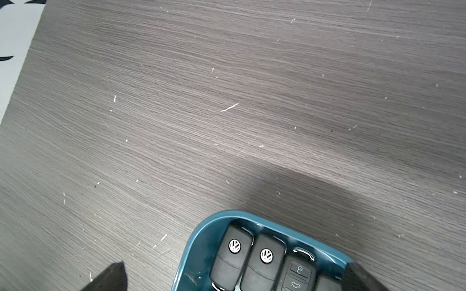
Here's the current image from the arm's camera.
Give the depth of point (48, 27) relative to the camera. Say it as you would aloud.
forty-four centimetres
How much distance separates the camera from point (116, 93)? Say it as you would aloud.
thirty-five centimetres
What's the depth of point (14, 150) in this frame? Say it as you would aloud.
forty-two centimetres
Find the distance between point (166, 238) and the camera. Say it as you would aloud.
twenty-nine centimetres
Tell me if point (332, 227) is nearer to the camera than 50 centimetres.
yes
